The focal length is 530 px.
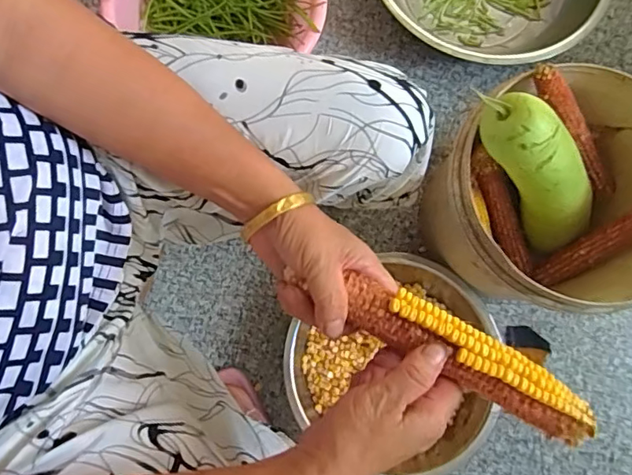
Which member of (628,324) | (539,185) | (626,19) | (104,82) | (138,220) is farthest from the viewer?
(626,19)

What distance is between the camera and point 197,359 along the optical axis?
480 mm

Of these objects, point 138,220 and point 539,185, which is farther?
point 539,185

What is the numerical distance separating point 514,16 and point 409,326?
738 millimetres

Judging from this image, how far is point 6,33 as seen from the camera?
0.932ft

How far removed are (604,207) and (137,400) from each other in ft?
2.05

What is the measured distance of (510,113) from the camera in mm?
524

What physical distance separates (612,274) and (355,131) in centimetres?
44.9

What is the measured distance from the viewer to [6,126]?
310 mm

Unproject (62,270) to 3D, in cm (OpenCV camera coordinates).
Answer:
(-16.3, 2.0, 33.4)

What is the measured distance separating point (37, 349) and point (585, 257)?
63.2cm

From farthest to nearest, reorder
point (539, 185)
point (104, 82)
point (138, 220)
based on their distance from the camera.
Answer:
point (539, 185) > point (138, 220) > point (104, 82)

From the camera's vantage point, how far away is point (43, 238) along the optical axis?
32.0 centimetres

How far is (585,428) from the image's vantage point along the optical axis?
1.127ft

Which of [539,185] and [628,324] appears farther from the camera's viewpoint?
[628,324]

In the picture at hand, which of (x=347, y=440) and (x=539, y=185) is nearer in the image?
(x=347, y=440)

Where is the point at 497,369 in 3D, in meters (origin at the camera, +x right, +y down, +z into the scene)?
(0.111, 0.080, 0.343)

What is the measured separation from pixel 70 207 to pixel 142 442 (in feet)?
0.54

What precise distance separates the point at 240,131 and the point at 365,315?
155 mm

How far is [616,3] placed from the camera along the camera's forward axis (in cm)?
90.1

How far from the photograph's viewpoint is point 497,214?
0.70m

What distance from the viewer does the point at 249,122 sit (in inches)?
14.57

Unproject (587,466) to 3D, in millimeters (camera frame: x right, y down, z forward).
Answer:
(368, 308, 774)
